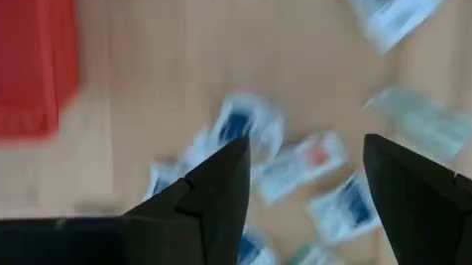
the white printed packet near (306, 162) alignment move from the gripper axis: right: 1.2 centimetres and down: 6.8 centimetres
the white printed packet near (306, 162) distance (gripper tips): 11.9 centimetres
